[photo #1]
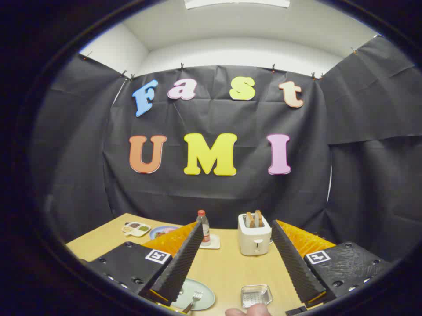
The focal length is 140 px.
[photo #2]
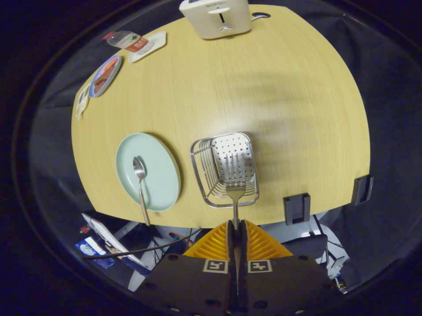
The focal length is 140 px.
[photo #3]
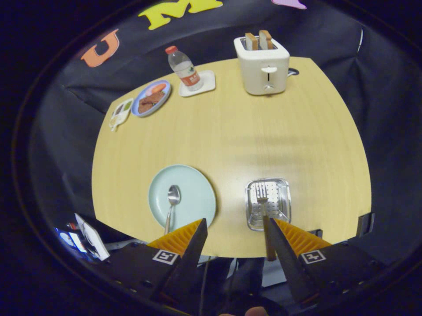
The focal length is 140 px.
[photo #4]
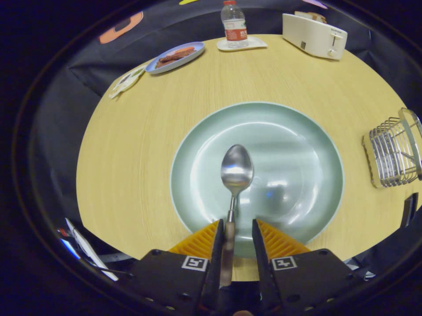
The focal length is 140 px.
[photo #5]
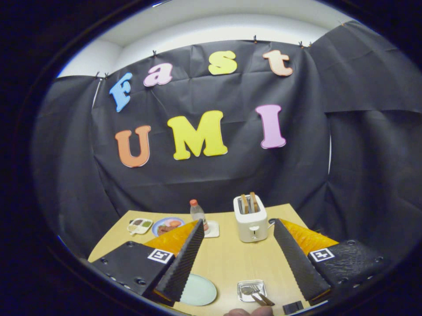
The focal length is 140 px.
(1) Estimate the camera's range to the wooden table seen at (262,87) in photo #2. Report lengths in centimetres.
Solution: 21.7
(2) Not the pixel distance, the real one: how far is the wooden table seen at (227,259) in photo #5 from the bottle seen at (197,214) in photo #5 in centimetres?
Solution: 26.0
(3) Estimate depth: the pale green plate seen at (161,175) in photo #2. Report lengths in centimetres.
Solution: 30.5
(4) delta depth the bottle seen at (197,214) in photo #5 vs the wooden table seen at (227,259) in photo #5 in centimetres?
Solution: 15.4
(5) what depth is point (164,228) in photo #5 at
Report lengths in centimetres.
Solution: 65.1
